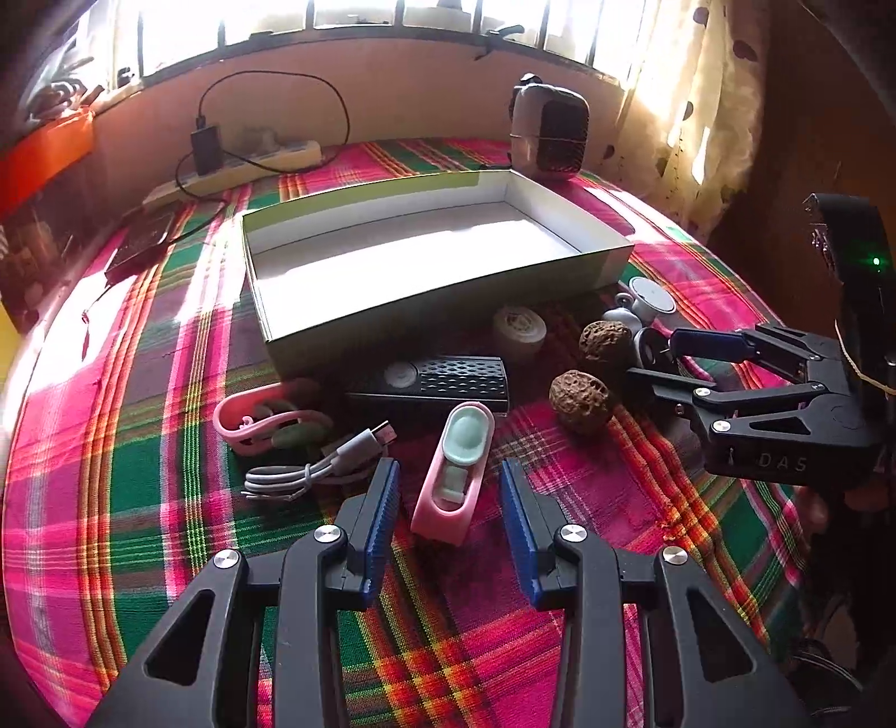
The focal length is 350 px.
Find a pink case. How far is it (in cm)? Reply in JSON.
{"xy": [430, 522], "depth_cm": 10.0}
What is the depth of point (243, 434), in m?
0.114
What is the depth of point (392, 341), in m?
0.151
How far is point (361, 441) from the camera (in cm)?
12.0
